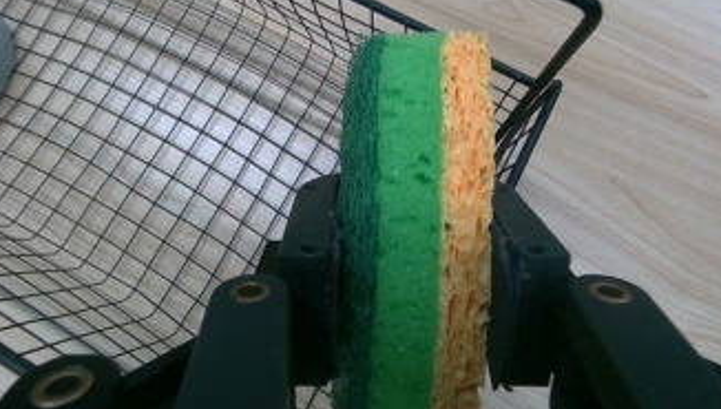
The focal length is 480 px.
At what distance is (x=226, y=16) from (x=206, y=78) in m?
0.034

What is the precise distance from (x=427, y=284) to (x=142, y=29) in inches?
8.72

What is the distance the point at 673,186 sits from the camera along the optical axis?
0.695 feet

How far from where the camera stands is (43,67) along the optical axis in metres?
0.238

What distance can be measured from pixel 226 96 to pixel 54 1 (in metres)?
0.110

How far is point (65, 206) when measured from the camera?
0.727 feet

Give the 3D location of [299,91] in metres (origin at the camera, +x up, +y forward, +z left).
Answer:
(0.054, 0.227, 0.029)

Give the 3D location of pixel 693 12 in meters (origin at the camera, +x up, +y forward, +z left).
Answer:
(0.094, 0.228, -0.162)

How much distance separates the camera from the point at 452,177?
82 mm

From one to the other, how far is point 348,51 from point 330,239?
0.166 metres

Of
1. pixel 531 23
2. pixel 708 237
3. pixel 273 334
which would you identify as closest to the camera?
pixel 273 334

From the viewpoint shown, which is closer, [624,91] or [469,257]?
[469,257]

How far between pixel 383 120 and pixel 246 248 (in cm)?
14.3

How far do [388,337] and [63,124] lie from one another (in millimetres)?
219

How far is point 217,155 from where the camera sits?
0.729 ft

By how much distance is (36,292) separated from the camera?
0.700ft

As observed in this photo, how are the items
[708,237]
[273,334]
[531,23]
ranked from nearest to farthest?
1. [273,334]
2. [708,237]
3. [531,23]

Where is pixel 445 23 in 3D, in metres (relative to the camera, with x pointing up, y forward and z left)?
(0.089, 0.232, -0.042)

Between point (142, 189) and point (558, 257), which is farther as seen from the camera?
point (142, 189)

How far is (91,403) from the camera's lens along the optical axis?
55 mm

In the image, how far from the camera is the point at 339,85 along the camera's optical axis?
227 mm

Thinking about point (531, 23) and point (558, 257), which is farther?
point (531, 23)

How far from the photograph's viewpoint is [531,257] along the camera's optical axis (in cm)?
7.5
